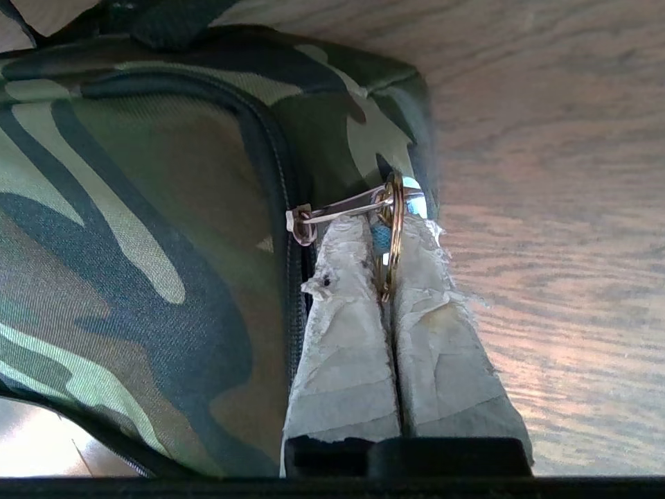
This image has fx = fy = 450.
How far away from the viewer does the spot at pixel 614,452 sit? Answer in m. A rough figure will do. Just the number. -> 0.30
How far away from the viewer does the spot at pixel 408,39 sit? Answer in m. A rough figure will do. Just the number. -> 0.25
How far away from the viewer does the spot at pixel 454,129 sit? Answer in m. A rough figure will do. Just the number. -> 0.26
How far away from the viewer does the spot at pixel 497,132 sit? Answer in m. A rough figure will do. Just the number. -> 0.25
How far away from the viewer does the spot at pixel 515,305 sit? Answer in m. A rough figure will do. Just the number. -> 0.29
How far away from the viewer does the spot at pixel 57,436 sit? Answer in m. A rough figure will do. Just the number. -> 0.88
